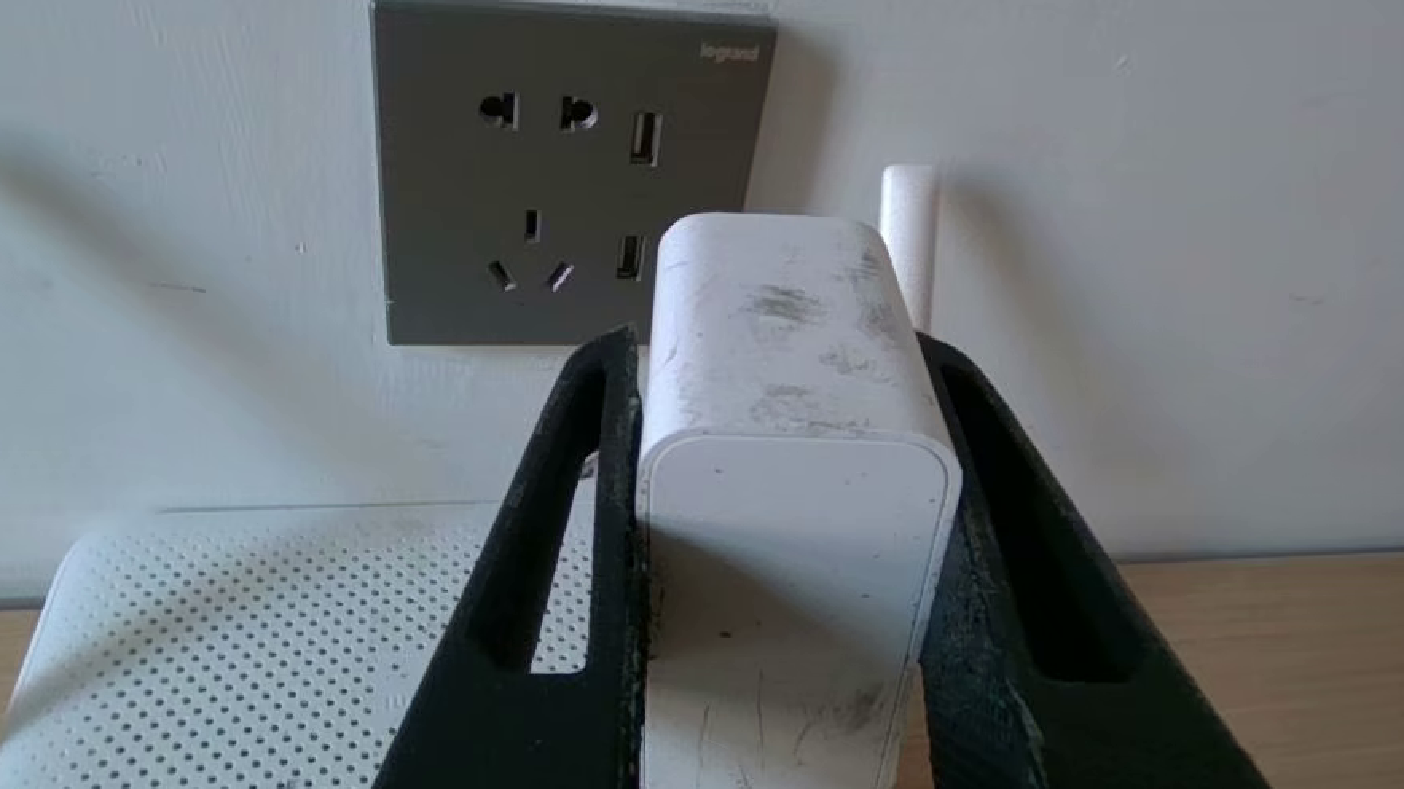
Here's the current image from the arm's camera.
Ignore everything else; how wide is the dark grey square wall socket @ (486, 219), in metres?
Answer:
0.089
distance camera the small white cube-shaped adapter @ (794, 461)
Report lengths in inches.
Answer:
3.6
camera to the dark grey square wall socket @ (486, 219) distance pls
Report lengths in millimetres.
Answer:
255
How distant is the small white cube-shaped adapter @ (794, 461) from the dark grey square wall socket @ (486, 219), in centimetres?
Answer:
18.0
